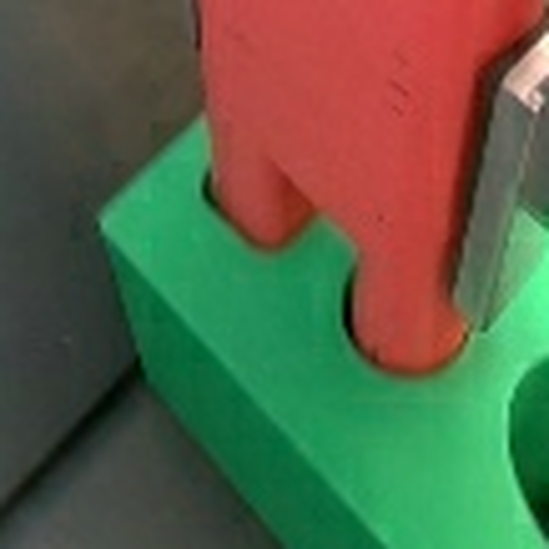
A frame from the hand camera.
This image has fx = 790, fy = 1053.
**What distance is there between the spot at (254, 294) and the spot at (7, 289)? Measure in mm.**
That's roughly 69 mm.

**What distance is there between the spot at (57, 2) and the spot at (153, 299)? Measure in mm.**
That's roughly 70 mm.

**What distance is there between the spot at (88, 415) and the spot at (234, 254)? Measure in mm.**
That's roughly 66 mm.

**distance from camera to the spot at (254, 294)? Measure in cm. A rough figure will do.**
Close to 16 cm.

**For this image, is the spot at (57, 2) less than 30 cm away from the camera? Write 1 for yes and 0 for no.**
1

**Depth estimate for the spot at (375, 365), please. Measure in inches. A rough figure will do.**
The spot at (375, 365) sits about 6 in away.

